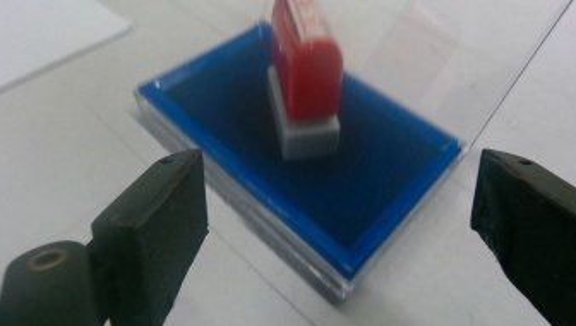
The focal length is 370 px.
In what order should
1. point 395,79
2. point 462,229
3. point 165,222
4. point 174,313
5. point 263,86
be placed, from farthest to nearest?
point 395,79
point 263,86
point 462,229
point 174,313
point 165,222

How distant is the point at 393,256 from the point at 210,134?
93 millimetres

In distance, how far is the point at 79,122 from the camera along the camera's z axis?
190 millimetres

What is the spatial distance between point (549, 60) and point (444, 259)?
0.169 m

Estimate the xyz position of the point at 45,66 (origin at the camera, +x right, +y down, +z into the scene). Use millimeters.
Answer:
(-137, -55, 215)

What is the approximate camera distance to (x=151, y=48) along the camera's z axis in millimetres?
227

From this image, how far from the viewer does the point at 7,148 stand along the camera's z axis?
0.179 meters

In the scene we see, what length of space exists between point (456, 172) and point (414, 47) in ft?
0.321

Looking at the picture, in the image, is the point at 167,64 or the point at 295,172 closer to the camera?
the point at 295,172

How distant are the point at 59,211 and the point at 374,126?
14.1 cm

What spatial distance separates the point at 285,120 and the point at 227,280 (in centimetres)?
6.6

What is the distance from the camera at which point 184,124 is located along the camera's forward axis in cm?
16.9

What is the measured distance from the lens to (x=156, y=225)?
7.3 cm

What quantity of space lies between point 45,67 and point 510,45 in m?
0.286

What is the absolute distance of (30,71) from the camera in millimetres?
212

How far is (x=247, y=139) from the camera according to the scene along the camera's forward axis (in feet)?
0.541

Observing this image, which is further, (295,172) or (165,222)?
(295,172)

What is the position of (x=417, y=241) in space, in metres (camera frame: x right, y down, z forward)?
(0.054, 0.033, 0.154)

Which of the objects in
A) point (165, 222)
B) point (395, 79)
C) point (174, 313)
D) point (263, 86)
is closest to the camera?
point (165, 222)

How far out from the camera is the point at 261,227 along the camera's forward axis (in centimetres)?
15.7

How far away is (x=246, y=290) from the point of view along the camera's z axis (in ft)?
0.466

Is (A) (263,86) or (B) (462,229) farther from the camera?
(A) (263,86)

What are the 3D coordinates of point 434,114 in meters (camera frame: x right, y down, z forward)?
(0.080, -0.027, 0.198)
